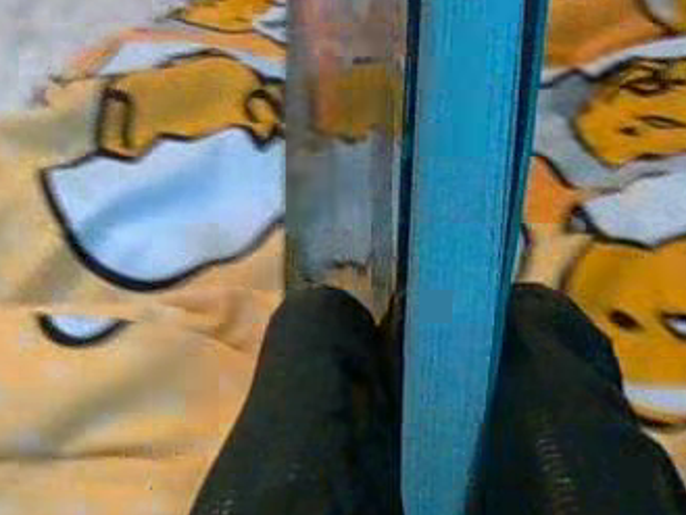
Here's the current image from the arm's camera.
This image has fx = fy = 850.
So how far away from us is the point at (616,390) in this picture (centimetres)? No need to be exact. 7 centimetres
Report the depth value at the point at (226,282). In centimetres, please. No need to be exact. 35 centimetres
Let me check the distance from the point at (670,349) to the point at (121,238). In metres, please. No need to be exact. 0.23 metres
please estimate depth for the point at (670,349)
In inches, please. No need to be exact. 12 inches
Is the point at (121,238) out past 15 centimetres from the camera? yes
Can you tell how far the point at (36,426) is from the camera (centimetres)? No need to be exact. 29 centimetres
